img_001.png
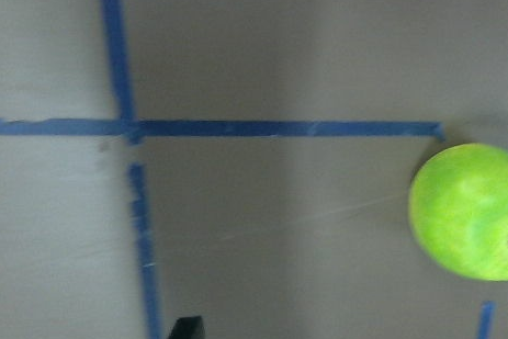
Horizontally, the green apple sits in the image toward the right.
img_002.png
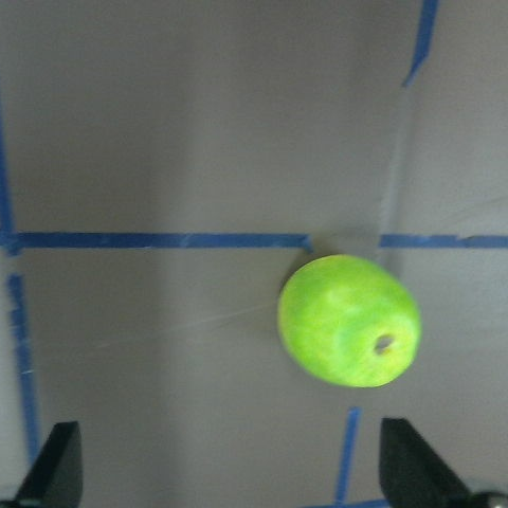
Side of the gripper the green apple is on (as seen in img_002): right
